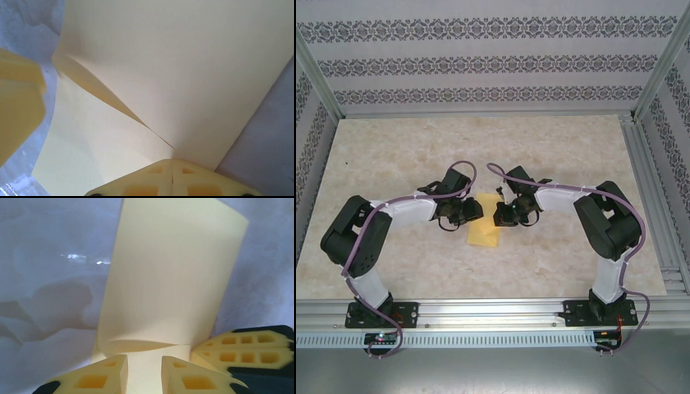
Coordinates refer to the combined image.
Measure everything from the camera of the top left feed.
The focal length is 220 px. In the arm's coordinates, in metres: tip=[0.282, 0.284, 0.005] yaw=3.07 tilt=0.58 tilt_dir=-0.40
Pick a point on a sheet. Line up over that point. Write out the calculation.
Sheet: pixel (190, 34)
Spot straight below the gripper: (174, 170)
Offset right in the image ≈ 0.008 m
Offset up in the image ≈ 0.056 m
Image right, in the arm's axes = (cos(yaw), sin(yaw)) = (cos(3.07), sin(3.07)) = (-0.997, 0.072)
Image up, in the arm's axes = (-sin(yaw), cos(yaw)) = (-0.072, -0.997)
Move = offset right * image right + offset up * image up = 0.008 * (-0.997, 0.072) + 0.056 * (-0.072, -0.997) = (-0.012, -0.055) m
Goal = tip + move = (0.282, 0.284) + (-0.012, -0.055) = (0.270, 0.229) m
Length of the move = sqrt((-0.012)^2 + (-0.055)^2) = 0.056 m
Lined up before moving (within 0.02 m)? 0.056 >= 0.02, so no
